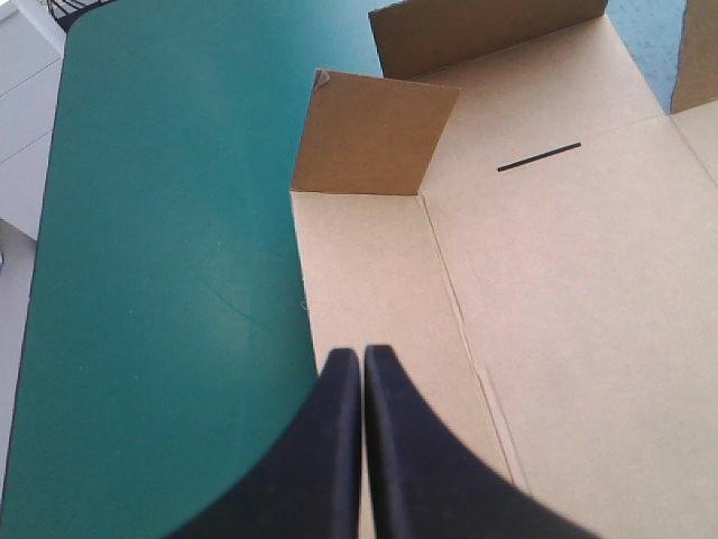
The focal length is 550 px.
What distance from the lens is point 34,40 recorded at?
1.41 metres

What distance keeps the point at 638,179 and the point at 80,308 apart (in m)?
0.42

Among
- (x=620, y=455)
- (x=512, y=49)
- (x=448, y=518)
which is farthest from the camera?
(x=512, y=49)

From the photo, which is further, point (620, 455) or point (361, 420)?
point (620, 455)

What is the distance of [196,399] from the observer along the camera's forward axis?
0.38m

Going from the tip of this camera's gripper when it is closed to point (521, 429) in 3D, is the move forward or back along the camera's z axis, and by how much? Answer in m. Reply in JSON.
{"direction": "forward", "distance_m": 0.200}

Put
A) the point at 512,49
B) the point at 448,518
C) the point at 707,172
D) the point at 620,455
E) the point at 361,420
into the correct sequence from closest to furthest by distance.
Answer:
the point at 448,518, the point at 361,420, the point at 620,455, the point at 707,172, the point at 512,49

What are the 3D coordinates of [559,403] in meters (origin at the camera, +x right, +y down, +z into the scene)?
(0.118, 0.093, 0.322)

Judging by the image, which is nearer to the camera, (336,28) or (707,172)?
(707,172)

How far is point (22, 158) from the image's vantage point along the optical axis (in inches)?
63.34

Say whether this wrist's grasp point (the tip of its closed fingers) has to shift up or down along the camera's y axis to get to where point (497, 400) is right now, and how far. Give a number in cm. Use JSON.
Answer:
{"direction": "down", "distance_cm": 6.3}

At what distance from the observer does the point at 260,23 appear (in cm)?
55.9

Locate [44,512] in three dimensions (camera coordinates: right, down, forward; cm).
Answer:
(-20.3, 17.7, 36.6)

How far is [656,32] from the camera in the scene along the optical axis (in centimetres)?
43.0

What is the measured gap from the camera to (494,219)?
0.39 metres

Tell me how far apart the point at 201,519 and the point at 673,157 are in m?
0.40

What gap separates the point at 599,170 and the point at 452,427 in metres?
0.20

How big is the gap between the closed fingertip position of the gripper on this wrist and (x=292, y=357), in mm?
264

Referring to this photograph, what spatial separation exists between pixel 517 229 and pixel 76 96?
465 mm

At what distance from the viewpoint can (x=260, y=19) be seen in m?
0.56

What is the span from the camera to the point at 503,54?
0.46 meters

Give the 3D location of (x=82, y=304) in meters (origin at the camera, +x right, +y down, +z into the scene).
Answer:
(-0.216, 0.050, 0.444)

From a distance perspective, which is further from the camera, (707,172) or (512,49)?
(512,49)

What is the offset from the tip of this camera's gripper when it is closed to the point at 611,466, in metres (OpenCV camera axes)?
(0.136, 0.089, 0.181)

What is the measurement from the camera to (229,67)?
53.9cm

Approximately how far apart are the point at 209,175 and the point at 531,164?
263mm

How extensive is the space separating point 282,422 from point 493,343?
0.469ft
